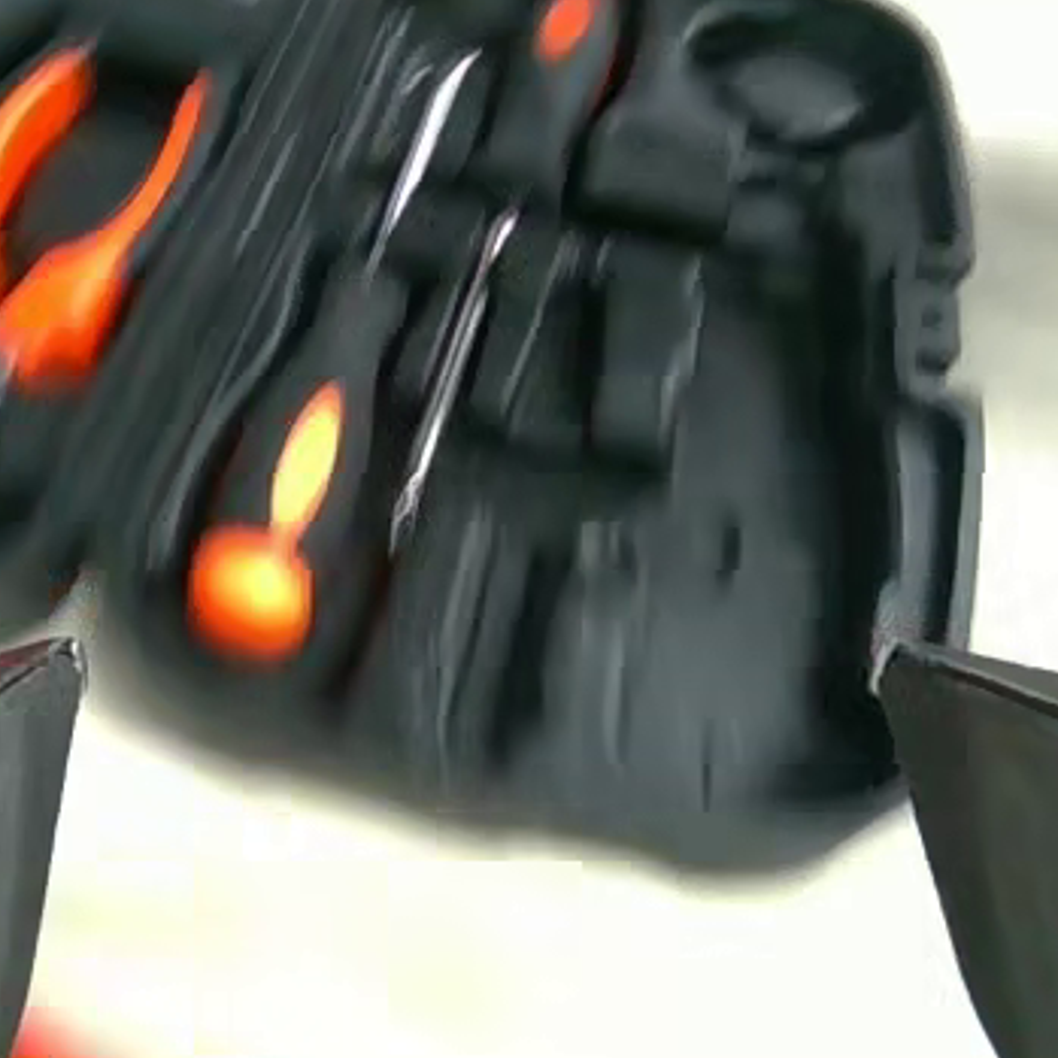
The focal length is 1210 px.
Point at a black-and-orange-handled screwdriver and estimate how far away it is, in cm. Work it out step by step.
Location: (553, 86)
Edge pixels: (511, 64), (598, 101)
Span in pixels = sqrt((598 - 511)^2 + (101 - 64)^2) = 95 px
True span ≈ 2.3 cm
Distance = focal length * true span / span in pixels = 1210 * 2.3 / 95 = 29.3 cm
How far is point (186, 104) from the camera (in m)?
0.27
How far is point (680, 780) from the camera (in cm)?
21.6
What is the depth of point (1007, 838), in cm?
8.3
